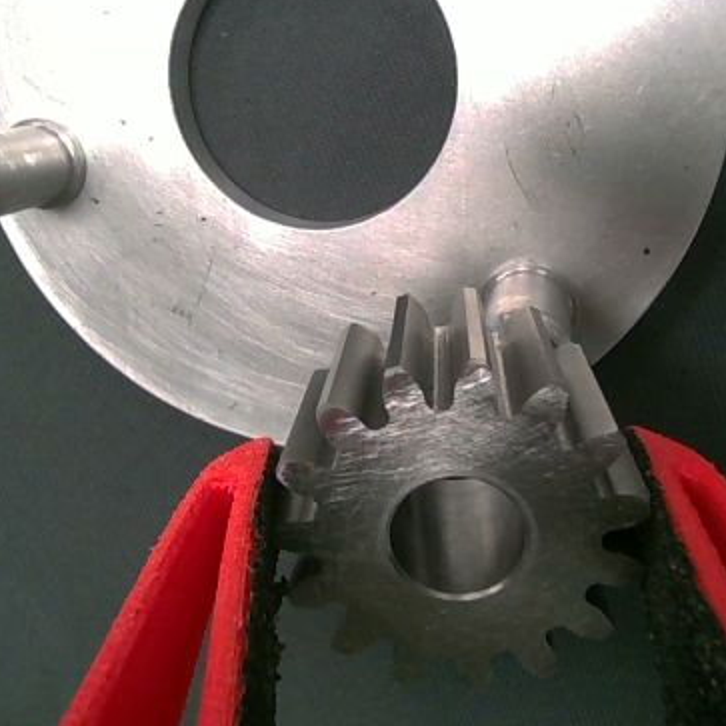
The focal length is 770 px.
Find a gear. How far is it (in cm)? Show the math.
Pixel: (461, 473)
Endpoints: (289, 491), (641, 481)
Size in the image = √((641 − 289)² + (491 − 481)²) = 352 px
Real size ≈ 3.8 cm
Distance from the camera = focal length × real size / size in the image = 770 × 3.8 / 352 = 8.3 cm
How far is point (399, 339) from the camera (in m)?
0.088
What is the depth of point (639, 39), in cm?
11.9
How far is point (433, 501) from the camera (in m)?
0.090
